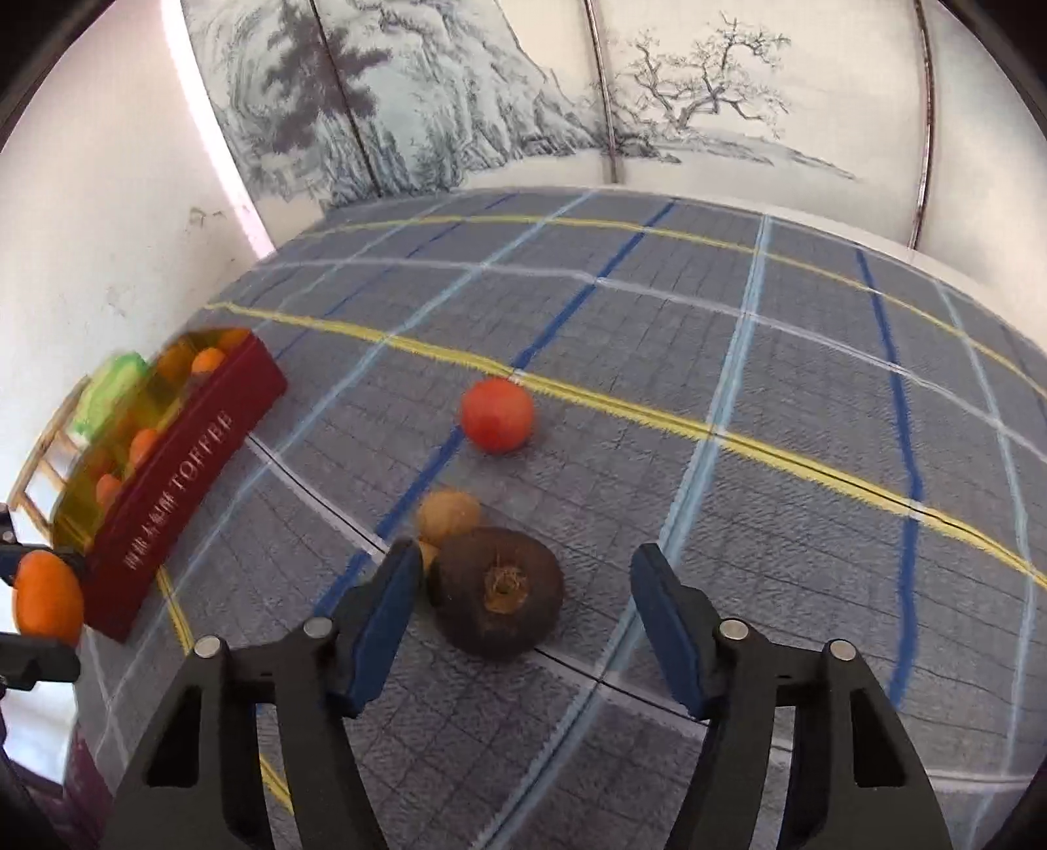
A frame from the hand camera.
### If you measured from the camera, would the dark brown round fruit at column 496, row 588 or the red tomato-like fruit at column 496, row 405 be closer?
The dark brown round fruit.

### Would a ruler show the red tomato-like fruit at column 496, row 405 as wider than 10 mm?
Yes.

